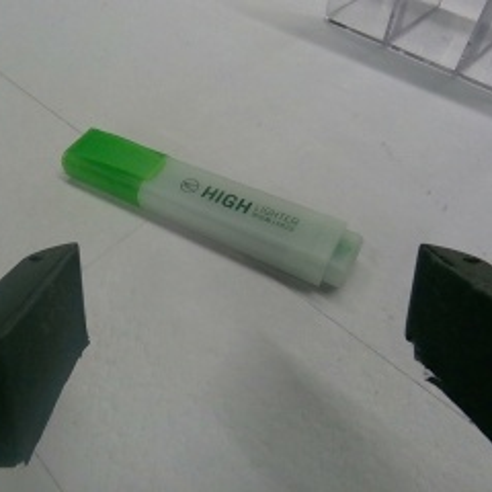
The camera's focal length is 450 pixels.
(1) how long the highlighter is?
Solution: 4.7 inches
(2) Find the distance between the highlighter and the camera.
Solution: 6.1 inches
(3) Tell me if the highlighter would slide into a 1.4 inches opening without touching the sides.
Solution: yes
